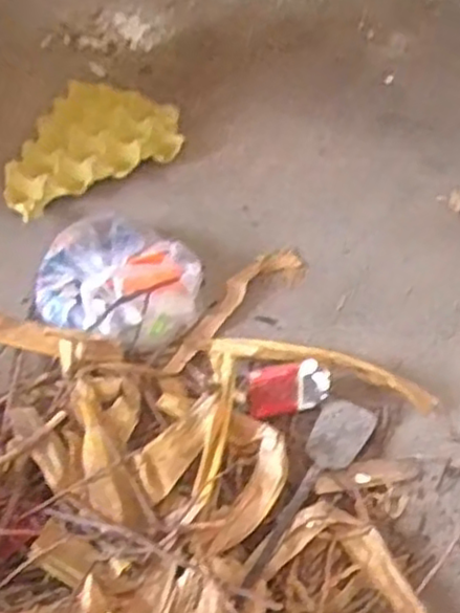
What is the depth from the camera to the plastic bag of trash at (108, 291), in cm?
91.4
